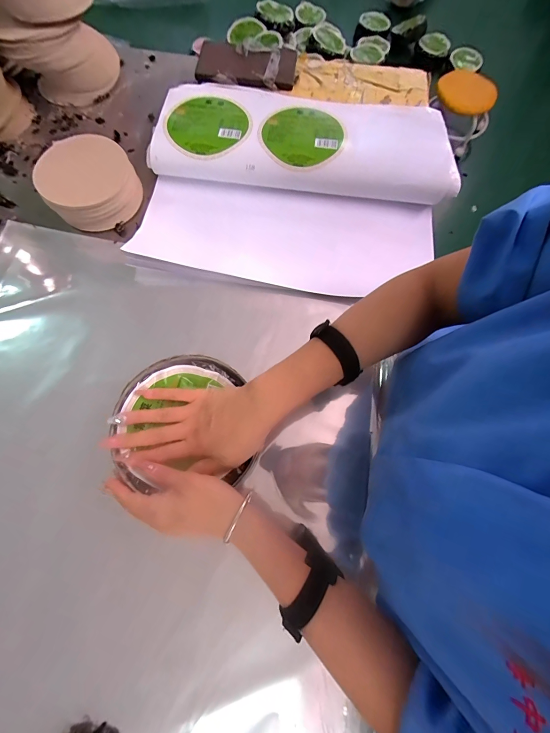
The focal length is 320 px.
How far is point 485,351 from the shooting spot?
0.786ft

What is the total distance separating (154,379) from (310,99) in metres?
0.568

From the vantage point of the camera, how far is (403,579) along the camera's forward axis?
0.267 meters

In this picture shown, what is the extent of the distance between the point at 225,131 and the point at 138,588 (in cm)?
67.5

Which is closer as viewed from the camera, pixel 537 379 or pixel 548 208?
pixel 537 379

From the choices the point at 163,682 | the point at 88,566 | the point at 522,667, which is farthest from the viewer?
the point at 88,566

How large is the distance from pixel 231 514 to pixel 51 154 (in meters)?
0.564

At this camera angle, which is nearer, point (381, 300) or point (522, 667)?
point (522, 667)

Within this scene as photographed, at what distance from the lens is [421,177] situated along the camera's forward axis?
54.7 cm

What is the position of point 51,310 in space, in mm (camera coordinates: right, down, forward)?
(-332, -83, 481)

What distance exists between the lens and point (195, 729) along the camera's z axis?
341 mm

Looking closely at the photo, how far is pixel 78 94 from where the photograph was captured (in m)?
0.603

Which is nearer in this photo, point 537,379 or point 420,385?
point 537,379

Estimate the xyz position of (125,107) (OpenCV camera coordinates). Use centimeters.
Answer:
(-28.5, -49.4, 62.0)

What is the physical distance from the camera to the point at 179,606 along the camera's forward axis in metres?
0.393

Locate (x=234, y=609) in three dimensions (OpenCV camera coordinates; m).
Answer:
(-0.050, 0.297, 0.397)

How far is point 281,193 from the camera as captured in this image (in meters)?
0.558

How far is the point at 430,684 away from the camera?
24.4 cm

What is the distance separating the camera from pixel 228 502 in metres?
0.326

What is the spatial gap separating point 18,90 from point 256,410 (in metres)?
0.741

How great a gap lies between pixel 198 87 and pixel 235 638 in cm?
85.4

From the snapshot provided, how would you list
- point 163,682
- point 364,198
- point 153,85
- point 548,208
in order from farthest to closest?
1. point 153,85
2. point 364,198
3. point 163,682
4. point 548,208

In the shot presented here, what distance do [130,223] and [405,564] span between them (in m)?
0.592
